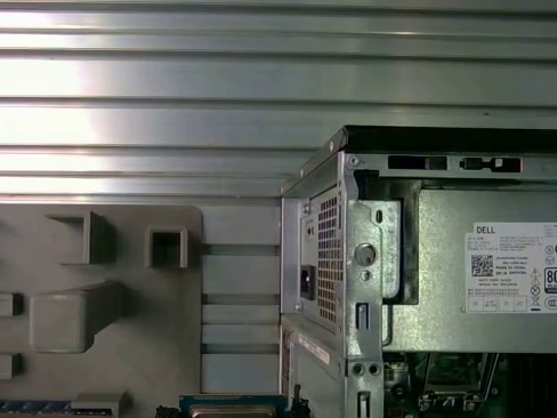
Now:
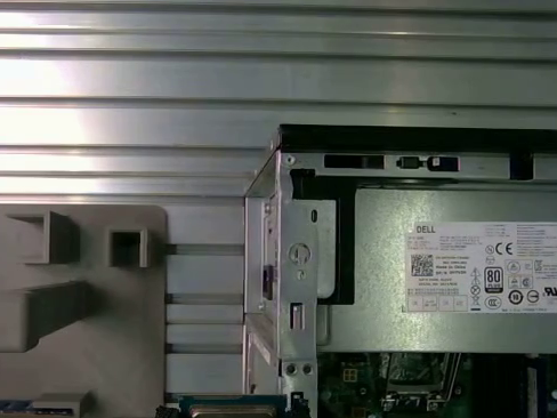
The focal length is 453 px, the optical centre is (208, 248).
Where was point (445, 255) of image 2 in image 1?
[505, 255]
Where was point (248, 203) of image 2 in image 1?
[284, 204]
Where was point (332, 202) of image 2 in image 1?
[397, 203]
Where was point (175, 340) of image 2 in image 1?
[209, 341]
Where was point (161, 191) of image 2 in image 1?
[195, 191]
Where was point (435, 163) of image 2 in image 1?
[498, 164]
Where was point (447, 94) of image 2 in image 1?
[481, 94]
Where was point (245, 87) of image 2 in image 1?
[280, 87]
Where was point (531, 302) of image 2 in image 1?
out of view
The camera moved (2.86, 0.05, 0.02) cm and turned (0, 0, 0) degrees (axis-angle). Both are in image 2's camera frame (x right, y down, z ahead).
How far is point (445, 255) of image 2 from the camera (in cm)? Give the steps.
Match in image 1: (505, 255)
Lens distortion: small
Corrected for the turn = (505, 255) rotated by (0, 0, 0) degrees = (505, 255)
Shift in x = 505 - 445 = 60 px
Pixels from centre = 505 - 208 = 297 px
Depth = (focal length * move right - pixels from centre * move ahead) / shift = (453 * 2.86 - 297 * 0.02) / 60 = (1295.58 - 5.94) / 60 = 1289.64 / 60 = 21.5 cm
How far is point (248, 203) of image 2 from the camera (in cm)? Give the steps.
Match in image 1: (284, 204)
Lens distortion: small
Corrected for the turn = (284, 204) rotated by (0, 0, 0) degrees = (284, 204)
Shift in x = 284 - 248 = 36 px
Pixels from centre = 284 - 208 = 76 px
Depth = (focal length * move right - pixels from centre * move ahead) / shift = (453 * 2.86 - 76 * 0.02) / 36 = (1295.58 - 1.52) / 36 = 1294.06 / 36 = 35.9 cm
